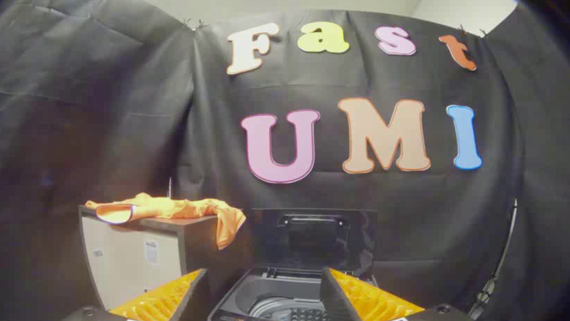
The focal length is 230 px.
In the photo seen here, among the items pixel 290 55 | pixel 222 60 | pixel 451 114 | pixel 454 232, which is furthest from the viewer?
pixel 222 60

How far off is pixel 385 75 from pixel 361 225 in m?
0.659

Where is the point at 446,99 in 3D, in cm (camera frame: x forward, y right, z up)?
(73.0, 65.5, 30.4)

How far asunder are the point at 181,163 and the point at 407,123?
91.0cm

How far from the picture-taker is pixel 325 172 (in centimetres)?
79.2

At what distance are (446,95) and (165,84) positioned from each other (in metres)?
1.146

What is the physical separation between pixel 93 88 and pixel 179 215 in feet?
1.914

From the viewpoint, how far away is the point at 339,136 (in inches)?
30.91

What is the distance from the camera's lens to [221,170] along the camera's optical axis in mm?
914

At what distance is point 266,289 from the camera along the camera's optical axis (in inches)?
21.15

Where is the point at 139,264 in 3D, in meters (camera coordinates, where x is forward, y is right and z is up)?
(0.335, -0.283, -0.227)

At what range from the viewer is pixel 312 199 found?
0.802m

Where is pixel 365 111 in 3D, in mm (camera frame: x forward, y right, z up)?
(759, 283, 203)

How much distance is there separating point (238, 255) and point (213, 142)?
549 millimetres

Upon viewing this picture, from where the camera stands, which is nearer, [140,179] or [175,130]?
[140,179]

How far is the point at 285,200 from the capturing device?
32.79 inches

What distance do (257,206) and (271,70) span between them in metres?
0.644

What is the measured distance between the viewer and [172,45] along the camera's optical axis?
0.836 m

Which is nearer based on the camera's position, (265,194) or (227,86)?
(265,194)

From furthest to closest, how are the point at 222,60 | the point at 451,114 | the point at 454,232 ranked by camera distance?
the point at 222,60
the point at 451,114
the point at 454,232

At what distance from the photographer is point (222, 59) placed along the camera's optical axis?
37.78 inches

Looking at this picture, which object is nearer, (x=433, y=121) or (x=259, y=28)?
(x=433, y=121)

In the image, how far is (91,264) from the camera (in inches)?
13.96
